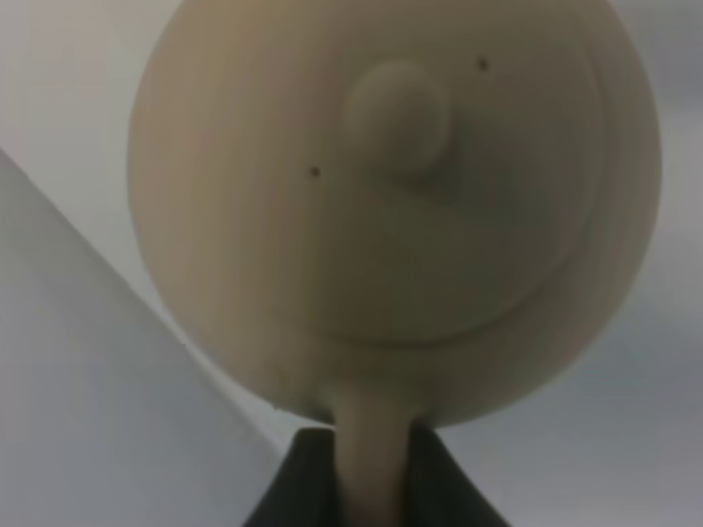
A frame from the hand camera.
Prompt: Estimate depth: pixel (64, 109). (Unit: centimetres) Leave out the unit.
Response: 29.9

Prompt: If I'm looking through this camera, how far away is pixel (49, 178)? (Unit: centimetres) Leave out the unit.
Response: 32.1

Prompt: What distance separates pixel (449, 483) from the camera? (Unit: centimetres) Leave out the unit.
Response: 9.9

